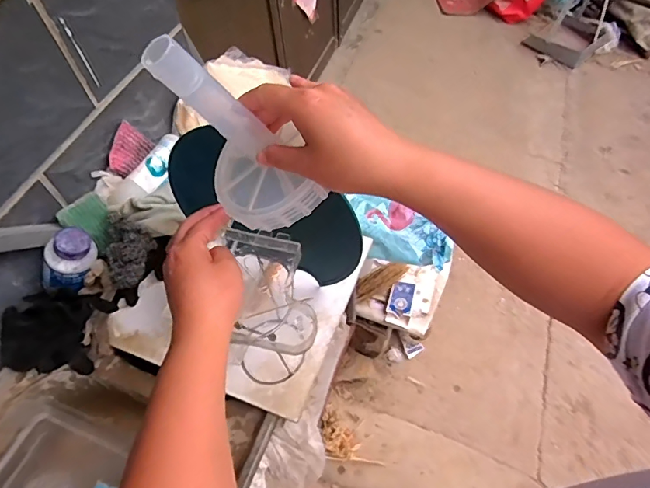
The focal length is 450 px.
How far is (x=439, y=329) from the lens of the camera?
1350 mm

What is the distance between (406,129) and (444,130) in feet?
0.55

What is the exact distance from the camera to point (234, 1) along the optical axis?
115.0cm

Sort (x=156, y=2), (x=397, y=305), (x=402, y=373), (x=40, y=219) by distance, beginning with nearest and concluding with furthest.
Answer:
(x=40, y=219), (x=156, y=2), (x=397, y=305), (x=402, y=373)

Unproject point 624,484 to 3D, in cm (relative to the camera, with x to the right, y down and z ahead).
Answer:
(17.7, 14.1, 26.3)

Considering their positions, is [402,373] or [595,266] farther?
[402,373]

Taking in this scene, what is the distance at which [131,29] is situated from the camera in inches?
28.23

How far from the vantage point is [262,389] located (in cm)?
60.8

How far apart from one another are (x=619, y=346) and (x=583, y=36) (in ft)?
7.03

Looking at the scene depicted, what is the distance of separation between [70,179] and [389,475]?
1.00 meters

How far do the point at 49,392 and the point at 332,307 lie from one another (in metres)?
0.43

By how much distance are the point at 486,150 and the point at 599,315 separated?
5.335 feet

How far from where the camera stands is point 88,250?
25.26 inches

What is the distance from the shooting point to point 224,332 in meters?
0.37

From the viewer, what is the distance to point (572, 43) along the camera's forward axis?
1.92 metres

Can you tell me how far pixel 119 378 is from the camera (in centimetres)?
67.4

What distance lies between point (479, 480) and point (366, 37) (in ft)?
5.83

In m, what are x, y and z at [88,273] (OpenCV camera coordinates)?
(-0.337, 0.041, 0.658)

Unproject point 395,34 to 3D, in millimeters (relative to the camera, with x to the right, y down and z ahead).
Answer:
(330, -970, 2005)

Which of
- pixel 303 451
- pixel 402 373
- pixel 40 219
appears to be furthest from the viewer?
pixel 402 373

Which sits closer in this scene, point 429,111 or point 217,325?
point 217,325

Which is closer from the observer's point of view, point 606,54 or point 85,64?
point 85,64

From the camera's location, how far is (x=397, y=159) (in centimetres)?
30.4
